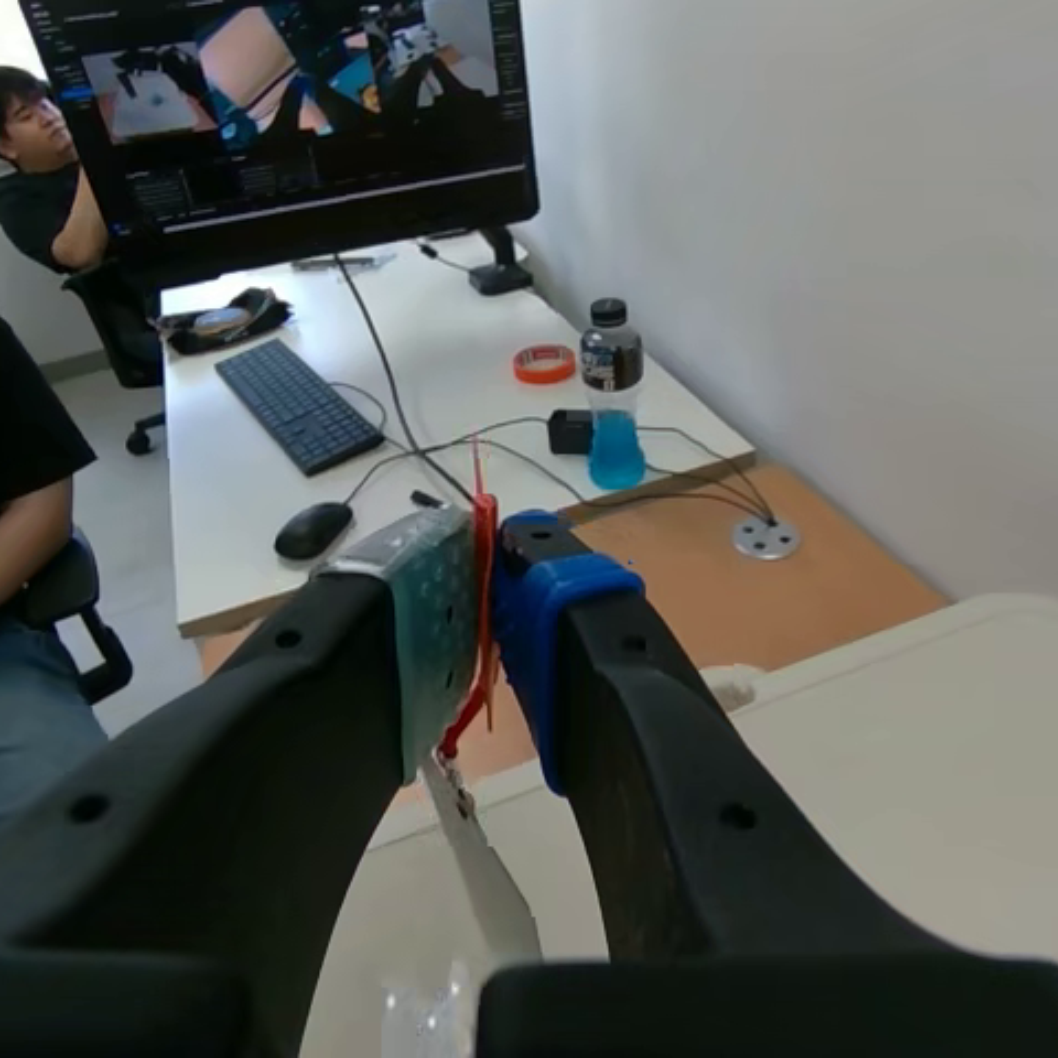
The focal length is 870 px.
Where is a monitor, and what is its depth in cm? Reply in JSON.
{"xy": [252, 133], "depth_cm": 115.2}
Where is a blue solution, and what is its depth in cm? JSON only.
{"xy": [618, 461], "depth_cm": 102.6}
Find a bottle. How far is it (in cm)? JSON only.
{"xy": [613, 351], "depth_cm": 91.9}
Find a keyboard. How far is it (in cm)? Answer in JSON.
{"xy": [296, 406], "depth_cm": 122.9}
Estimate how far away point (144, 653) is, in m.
1.92
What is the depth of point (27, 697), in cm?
103.4
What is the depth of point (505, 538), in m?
0.12
